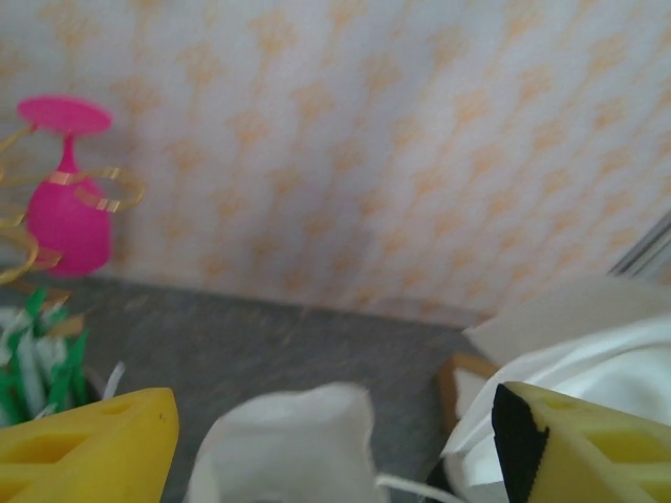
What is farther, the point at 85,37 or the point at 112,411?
the point at 85,37

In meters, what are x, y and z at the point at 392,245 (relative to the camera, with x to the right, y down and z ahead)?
(0.109, -0.012, 0.723)

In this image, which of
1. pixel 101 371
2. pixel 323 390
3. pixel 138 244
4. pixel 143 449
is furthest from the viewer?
pixel 138 244

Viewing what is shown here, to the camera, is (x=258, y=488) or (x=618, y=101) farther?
(x=618, y=101)

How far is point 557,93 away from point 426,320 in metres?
0.476

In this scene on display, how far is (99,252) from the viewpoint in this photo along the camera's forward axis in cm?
45.3

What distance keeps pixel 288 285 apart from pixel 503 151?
1.376ft

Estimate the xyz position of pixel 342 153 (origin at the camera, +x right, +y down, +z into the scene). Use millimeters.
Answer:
(17, -144, 599)

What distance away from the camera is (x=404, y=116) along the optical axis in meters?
0.576

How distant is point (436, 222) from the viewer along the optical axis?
2.306ft

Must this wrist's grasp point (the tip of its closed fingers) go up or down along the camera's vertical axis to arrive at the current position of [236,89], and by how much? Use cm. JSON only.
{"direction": "up", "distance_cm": 24.2}

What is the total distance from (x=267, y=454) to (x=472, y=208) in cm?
51.9

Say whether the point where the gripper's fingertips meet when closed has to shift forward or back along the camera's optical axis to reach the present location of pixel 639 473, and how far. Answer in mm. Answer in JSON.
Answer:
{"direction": "back", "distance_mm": 37}

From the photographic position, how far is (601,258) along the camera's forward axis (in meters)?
0.811

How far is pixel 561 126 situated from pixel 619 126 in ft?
0.318

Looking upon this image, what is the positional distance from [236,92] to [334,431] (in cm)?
42.0

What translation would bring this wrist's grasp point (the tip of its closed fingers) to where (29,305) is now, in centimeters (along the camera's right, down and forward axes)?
(-23.1, 0.6, 21.8)

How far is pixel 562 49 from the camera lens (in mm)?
544

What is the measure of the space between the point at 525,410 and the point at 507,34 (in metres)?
0.575

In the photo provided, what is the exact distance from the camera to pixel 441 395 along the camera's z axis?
2.248ft

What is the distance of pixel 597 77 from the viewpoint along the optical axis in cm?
57.3

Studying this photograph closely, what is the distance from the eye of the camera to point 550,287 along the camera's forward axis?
0.849 meters

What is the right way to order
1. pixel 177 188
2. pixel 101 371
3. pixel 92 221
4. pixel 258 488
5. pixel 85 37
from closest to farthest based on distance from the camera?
pixel 258 488, pixel 92 221, pixel 85 37, pixel 101 371, pixel 177 188

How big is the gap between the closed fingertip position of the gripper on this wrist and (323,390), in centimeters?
21.6

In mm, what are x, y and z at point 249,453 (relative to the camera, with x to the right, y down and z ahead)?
(-62, 153, 313)

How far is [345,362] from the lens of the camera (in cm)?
68.1

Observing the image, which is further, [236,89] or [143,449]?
[236,89]
